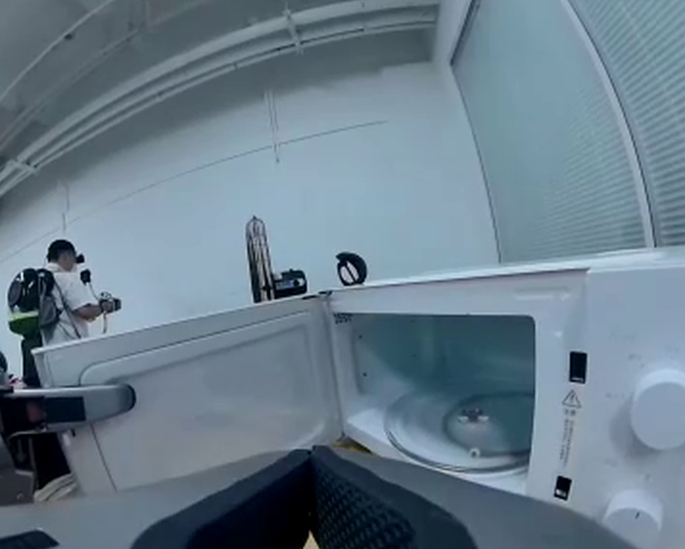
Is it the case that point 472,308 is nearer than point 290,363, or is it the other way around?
point 472,308

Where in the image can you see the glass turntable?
[472, 421]

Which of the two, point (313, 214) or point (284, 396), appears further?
point (313, 214)

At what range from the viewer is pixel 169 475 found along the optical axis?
230mm

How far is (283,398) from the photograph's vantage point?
356 millimetres

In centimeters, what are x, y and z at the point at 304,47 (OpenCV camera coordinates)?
(-23.9, -162.8, 179.8)

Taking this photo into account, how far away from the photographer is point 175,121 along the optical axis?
7.324 feet

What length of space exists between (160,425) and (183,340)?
9.1 cm

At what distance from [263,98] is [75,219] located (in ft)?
7.483

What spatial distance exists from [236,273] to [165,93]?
1571mm

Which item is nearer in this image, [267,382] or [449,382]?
[267,382]

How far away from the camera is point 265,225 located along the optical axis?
211.4 cm

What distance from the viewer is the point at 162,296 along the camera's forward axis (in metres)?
2.190

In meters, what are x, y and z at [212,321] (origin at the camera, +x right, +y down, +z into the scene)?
(-0.142, 0.050, 0.294)

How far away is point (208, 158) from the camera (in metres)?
2.190

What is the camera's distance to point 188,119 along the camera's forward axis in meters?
2.220

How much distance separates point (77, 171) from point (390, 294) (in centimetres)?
369.9

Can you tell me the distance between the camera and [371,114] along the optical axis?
2.063m
